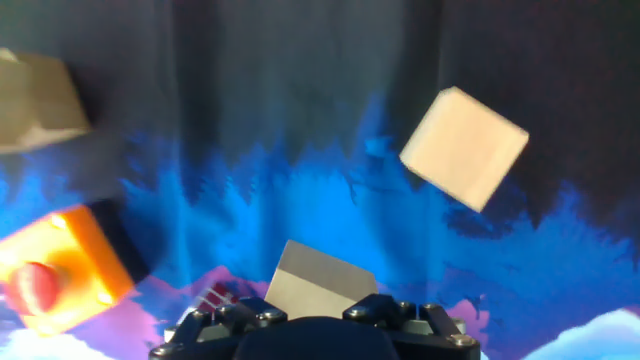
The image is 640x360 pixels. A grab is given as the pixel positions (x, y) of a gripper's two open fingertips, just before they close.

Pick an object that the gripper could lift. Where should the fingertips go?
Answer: [[425, 190], [484, 98]]

